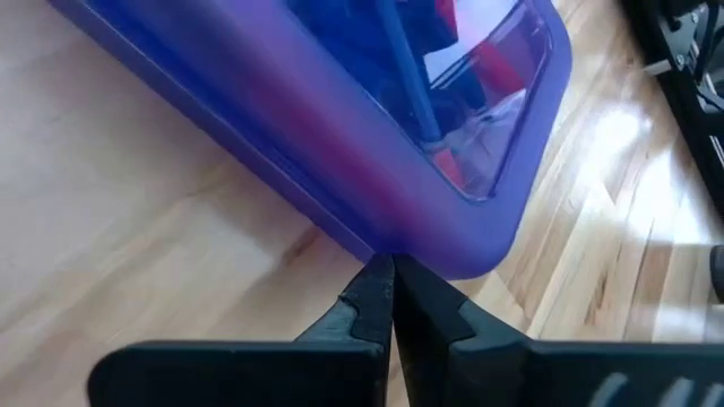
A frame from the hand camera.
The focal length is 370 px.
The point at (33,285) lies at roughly 9.8 centimetres from the camera.
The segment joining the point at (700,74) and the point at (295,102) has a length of 47.1 centimetres.
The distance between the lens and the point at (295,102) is 9.7 centimetres.
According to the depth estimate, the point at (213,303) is 12.2 centimetres from the camera.
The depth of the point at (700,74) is 37.4 centimetres.
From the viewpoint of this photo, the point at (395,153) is 11.0 centimetres away.
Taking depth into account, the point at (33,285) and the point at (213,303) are 4.7 centimetres apart.
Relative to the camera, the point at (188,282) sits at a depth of 11.8 centimetres.
